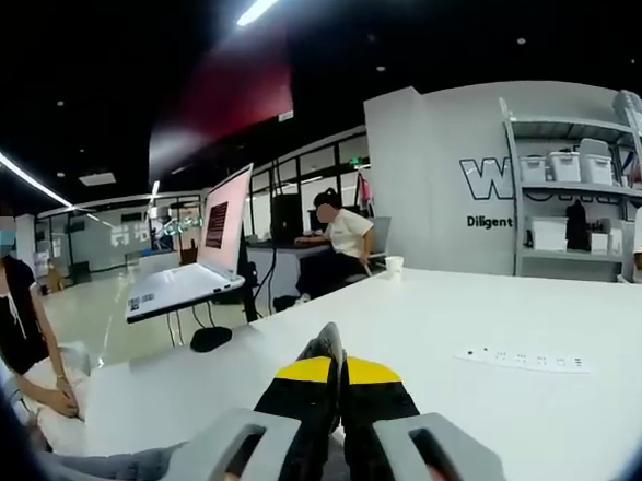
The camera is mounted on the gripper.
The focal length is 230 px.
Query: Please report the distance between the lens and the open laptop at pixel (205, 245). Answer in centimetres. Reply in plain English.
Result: It's 62.2 centimetres away.
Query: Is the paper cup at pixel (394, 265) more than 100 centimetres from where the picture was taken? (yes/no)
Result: No.
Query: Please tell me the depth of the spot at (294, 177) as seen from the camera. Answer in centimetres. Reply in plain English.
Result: It's about 475.6 centimetres away.
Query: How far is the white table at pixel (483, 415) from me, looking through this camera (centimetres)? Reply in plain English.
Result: Approximately 16.2 centimetres.
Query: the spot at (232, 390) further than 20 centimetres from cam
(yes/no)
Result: Yes.
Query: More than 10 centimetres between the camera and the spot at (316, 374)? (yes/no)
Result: No.
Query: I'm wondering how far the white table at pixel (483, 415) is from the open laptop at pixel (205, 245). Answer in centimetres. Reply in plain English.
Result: Roughly 73.4 centimetres.
